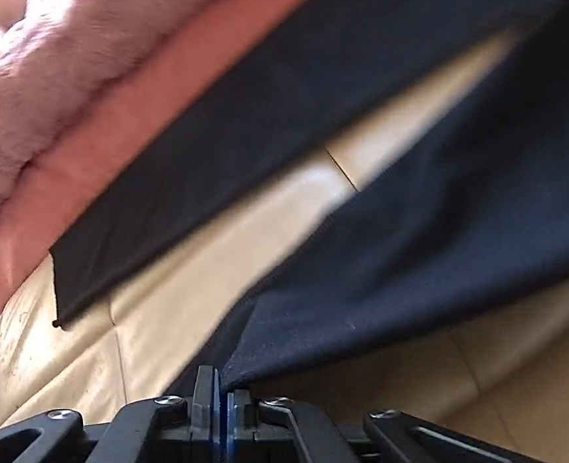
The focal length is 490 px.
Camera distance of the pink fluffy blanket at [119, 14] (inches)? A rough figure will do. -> 15 inches
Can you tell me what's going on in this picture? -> A black gripper is pinching a piece of dark fabric above a cream, seamed surface, with pink material in the upper left corner.
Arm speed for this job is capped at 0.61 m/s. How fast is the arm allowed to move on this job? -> Up to 0.61 m/s
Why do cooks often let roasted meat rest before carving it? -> Resting helps the meat hold on to its juices when it is cut.
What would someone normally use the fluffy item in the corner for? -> Keeping warm and cozy
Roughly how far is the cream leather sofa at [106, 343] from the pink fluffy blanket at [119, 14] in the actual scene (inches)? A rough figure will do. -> 11 inches
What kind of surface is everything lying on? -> A shiny cream surface with seams
